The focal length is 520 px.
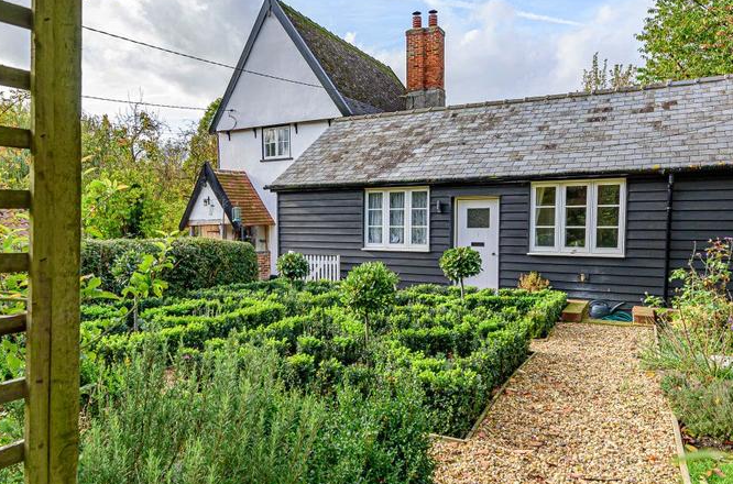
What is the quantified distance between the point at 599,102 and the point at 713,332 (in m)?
6.24

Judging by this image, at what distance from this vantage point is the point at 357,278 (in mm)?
5803

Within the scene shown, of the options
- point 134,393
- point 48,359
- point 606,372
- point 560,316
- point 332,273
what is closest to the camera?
point 48,359

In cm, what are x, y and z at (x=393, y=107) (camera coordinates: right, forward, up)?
(93, 1804, 478)

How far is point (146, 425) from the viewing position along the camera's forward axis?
2.53 metres

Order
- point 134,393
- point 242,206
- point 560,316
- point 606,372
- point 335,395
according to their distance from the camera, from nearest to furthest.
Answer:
point 134,393 → point 335,395 → point 606,372 → point 560,316 → point 242,206

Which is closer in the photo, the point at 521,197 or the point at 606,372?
the point at 606,372

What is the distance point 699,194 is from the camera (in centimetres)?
871

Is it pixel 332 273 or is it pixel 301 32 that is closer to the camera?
pixel 332 273

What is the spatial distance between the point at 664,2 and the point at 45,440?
77.8 feet

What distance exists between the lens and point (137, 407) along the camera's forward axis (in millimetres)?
2592

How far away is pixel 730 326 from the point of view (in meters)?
5.96

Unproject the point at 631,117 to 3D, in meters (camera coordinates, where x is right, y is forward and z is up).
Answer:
(5.14, 10.05, 2.44)

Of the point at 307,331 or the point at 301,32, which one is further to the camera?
the point at 301,32

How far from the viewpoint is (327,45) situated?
1665 centimetres

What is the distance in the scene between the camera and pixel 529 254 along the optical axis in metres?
10.1

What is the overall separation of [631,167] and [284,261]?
6255 millimetres

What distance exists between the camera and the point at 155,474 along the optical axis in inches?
80.9

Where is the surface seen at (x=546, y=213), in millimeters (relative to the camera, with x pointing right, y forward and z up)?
(3434, 9941, 552)

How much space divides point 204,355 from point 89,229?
118cm

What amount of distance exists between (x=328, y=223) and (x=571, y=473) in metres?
9.26

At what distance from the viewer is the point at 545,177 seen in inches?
378

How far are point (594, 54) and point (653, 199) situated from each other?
17272 mm
